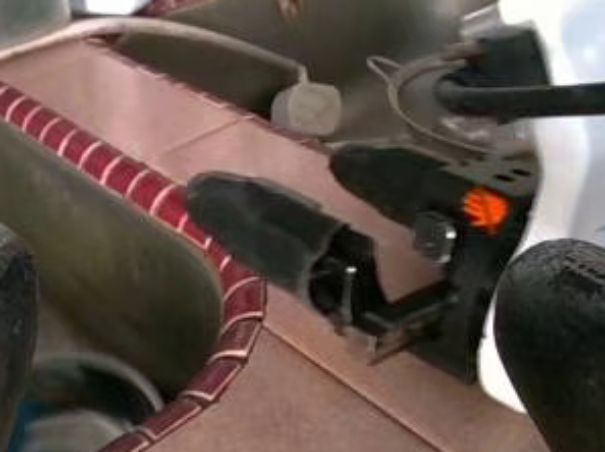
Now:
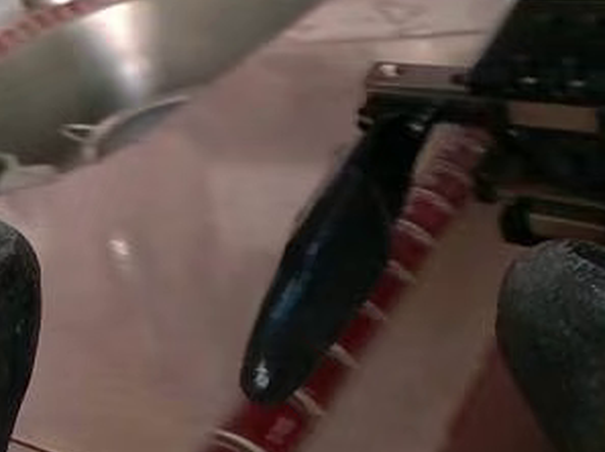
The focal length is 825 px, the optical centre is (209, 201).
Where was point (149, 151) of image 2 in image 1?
hidden
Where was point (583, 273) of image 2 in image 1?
on the gripper
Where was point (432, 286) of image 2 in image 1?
out of view
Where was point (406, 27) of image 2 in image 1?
out of view
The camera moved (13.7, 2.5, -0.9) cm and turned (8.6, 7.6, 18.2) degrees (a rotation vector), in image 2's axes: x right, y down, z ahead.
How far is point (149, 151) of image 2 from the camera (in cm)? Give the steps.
Same point in image 1: hidden, so can't triangulate
Depth: about 36.8 cm
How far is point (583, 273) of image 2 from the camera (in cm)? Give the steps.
Same point in image 1: it moves with the camera, so can't triangulate
Depth: about 8.9 cm
